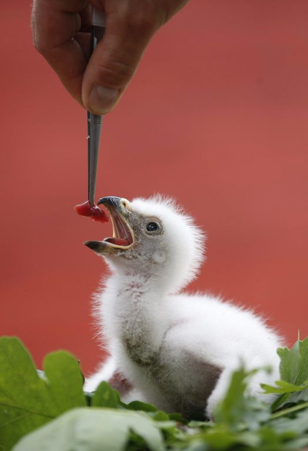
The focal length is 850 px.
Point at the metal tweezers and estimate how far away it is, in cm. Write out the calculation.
Pixel: (92, 117)
Edges: (92, 205), (96, 8)
Span in pixels = √((96 − 92)² + (205 − 8)²) = 197 px
True span ≈ 11.9 cm
Depth = focal length × true span / span in pixels = 850 × 11.9 / 197 = 51.3 cm
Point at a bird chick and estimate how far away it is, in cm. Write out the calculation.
Pixel: (171, 317)
Edges: (111, 198), (217, 402)
Span in pixels = √((217 − 111)² + (402 − 198)²) = 230 px
True span ≈ 14.0 cm
Depth = focal length × true span / span in pixels = 850 × 14.0 / 230 = 51.7 cm
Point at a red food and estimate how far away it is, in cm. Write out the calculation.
Pixel: (91, 212)
Edges: (76, 205), (107, 219)
Span in pixels = √((107 − 76)² + (219 − 205)²) = 34 px
True span ≈ 2.2 cm
Depth = focal length × true span / span in pixels = 850 × 2.2 / 34 = 55.0 cm
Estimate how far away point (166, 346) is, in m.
0.494
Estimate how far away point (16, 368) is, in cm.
40.9
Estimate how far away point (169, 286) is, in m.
0.547
